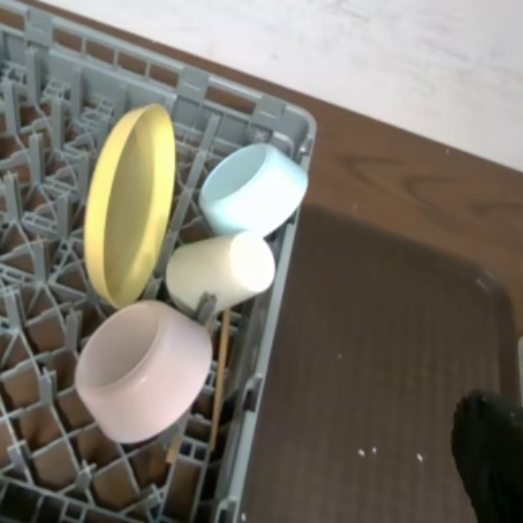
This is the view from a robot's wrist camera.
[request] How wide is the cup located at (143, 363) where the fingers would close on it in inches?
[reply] 4.2
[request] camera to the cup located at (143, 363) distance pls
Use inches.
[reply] 15.6
